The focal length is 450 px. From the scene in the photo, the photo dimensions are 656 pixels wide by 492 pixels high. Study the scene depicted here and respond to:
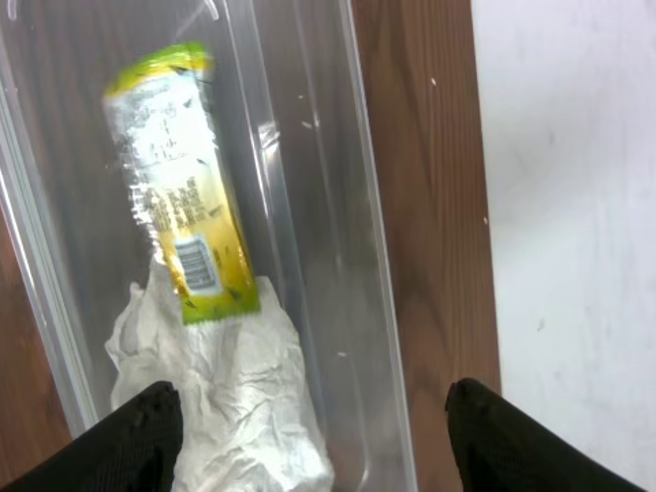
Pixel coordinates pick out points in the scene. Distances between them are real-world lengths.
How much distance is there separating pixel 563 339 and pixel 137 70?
0.36m

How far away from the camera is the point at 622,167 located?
0.30 m

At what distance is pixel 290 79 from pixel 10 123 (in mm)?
155

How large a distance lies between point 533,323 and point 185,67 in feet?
1.10

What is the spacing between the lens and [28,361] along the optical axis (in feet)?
0.70

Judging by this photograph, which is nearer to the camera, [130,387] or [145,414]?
[145,414]

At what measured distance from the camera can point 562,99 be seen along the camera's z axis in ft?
1.04

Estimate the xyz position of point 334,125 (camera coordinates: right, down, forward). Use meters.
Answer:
(0.004, -0.081, 0.299)

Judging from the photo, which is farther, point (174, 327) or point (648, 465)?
point (648, 465)

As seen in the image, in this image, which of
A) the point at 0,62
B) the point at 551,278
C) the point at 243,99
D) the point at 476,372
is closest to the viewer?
the point at 0,62

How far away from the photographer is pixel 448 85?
0.35m

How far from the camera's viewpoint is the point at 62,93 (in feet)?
0.69

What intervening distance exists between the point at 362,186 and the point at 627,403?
0.25 m

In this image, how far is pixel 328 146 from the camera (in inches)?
11.74

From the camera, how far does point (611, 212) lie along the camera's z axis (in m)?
0.31

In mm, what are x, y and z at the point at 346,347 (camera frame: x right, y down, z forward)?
(13, 74, 322)

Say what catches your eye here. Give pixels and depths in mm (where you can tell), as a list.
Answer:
- bin floor (237, 178)
- yellow-green wrapper (178, 185): 202 mm

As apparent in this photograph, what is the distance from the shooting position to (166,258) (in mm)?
211
